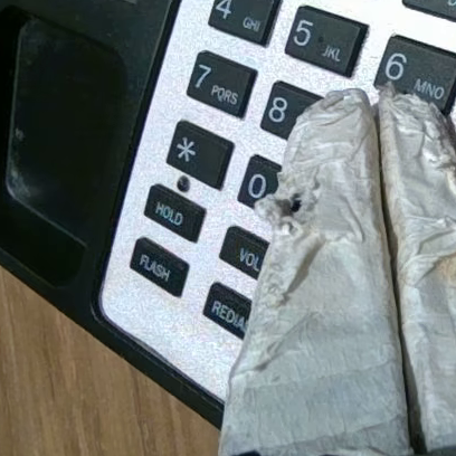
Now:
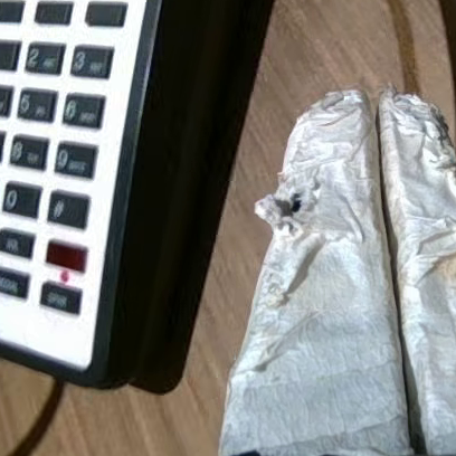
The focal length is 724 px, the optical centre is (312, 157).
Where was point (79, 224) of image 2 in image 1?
hidden
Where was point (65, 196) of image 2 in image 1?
hidden
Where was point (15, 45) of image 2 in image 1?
out of view
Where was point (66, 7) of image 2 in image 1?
out of view
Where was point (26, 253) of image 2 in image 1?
hidden
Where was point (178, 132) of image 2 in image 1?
out of view
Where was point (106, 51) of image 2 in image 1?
out of view
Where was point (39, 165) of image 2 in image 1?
hidden
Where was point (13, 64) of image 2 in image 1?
out of view
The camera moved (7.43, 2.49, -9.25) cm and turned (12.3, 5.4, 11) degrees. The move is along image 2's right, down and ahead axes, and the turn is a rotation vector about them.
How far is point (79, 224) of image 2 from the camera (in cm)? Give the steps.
Match in image 1: hidden, so can't triangulate
Estimated depth ≈ 21.2 cm
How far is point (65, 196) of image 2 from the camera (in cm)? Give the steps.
Match in image 1: hidden, so can't triangulate
Estimated depth ≈ 21.6 cm
